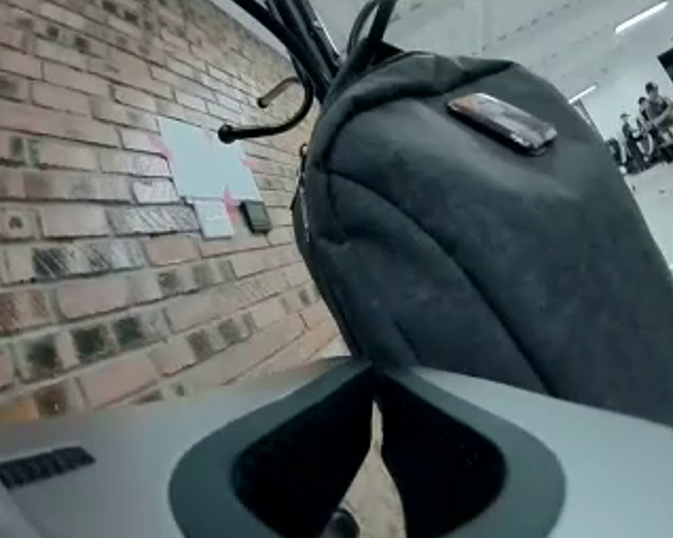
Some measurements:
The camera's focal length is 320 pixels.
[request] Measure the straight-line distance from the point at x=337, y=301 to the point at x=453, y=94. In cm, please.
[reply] Going straight from the point at x=337, y=301 to the point at x=453, y=94 covers 17.1 centimetres.
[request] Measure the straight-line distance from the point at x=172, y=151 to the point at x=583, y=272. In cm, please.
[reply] Going straight from the point at x=172, y=151 to the point at x=583, y=272 covers 79.3 centimetres.
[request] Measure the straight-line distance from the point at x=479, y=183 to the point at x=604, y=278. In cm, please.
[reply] Going straight from the point at x=479, y=183 to the point at x=604, y=278 covers 7.9 centimetres.
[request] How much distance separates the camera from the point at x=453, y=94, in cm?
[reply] The estimated depth of the point at x=453, y=94 from the camera is 20.1 centimetres.
